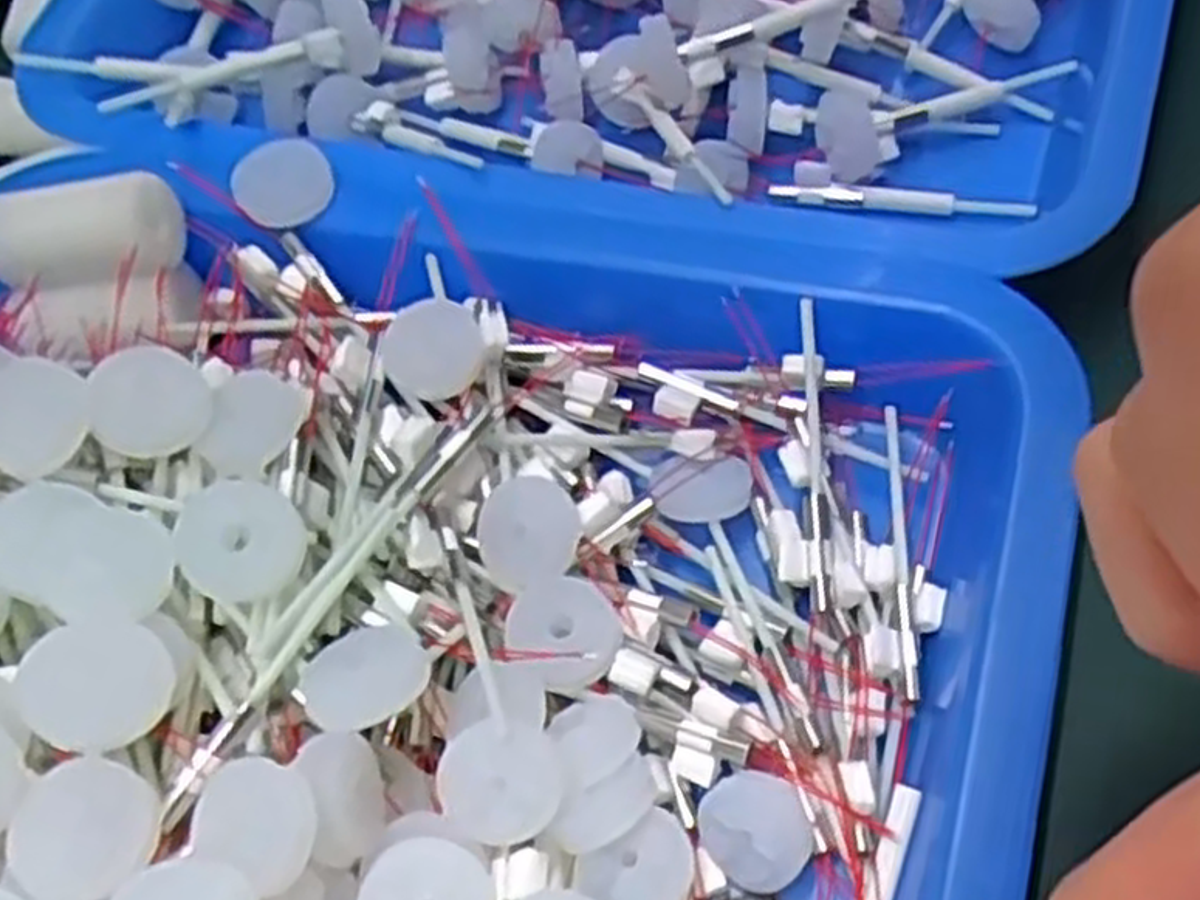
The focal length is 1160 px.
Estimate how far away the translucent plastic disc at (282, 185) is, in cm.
25.9
